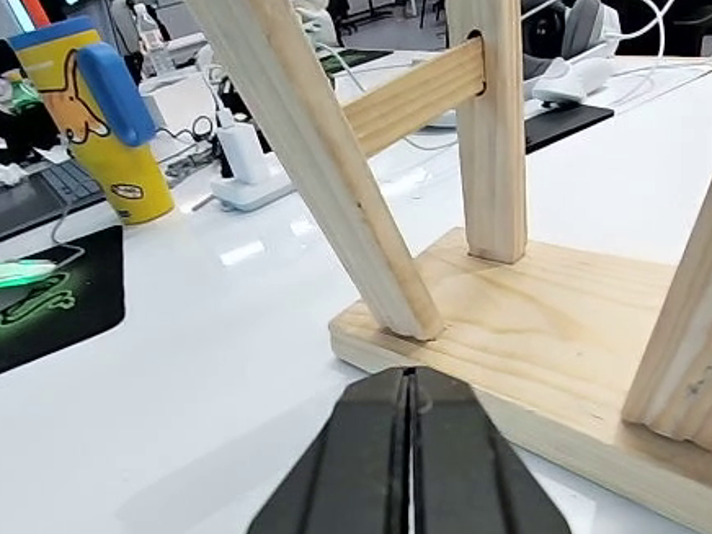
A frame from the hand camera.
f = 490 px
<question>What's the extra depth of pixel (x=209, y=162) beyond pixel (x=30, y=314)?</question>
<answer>33.2cm</answer>
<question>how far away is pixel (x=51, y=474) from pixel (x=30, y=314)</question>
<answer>25.6cm</answer>
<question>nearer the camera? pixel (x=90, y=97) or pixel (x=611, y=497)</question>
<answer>Pixel (x=611, y=497)</answer>
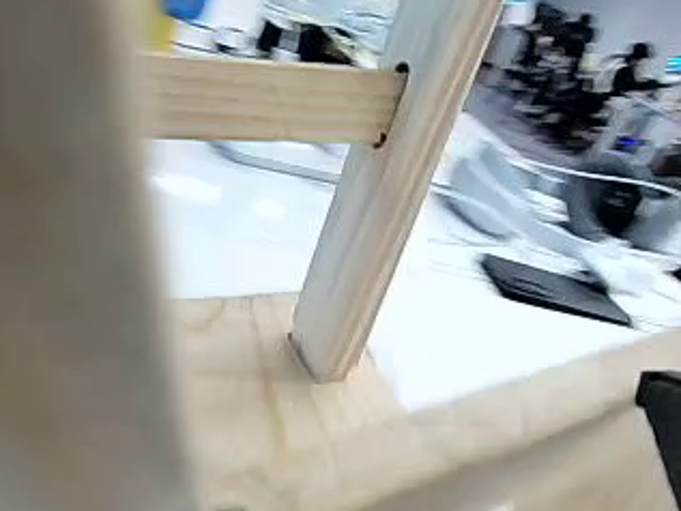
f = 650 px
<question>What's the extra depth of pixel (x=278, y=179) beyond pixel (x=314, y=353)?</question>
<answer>37.5cm</answer>
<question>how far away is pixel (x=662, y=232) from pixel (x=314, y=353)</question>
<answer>63.4cm</answer>
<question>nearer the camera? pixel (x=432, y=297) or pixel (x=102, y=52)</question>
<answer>Pixel (x=102, y=52)</answer>
